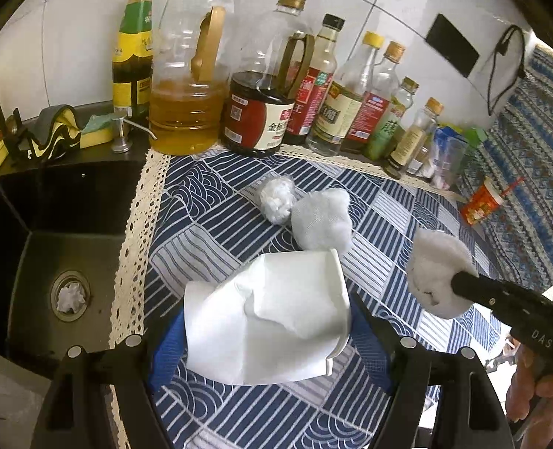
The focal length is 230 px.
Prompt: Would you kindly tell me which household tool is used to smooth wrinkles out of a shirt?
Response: An iron

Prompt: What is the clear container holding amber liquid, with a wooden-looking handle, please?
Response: A pitcher

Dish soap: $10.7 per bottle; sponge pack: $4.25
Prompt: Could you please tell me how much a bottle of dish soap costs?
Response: A bottle of dish soap costs $10.7.

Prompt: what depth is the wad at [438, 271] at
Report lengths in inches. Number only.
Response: 5.8

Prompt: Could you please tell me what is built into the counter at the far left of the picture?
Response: A dark sink

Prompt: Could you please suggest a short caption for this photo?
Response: Tidying up a kitchen counter

